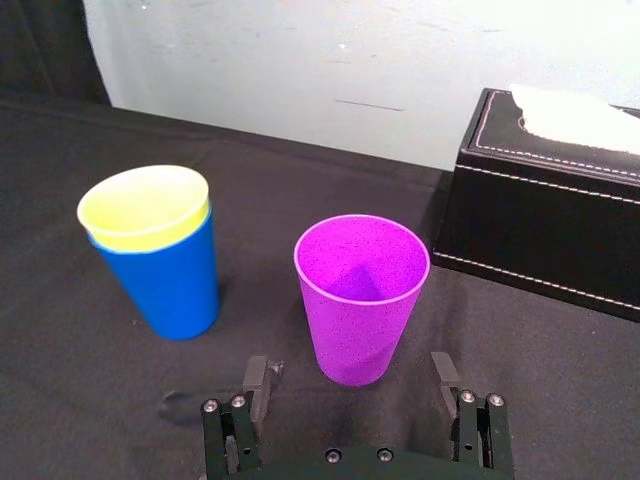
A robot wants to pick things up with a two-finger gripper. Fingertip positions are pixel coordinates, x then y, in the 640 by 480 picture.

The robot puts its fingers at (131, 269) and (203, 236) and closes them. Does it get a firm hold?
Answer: No

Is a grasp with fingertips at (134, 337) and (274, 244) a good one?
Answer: No

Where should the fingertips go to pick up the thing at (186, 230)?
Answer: [[76, 264], [232, 219]]

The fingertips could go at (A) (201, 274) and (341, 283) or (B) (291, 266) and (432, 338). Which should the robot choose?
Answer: B

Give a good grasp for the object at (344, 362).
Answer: [[276, 289], [440, 305]]

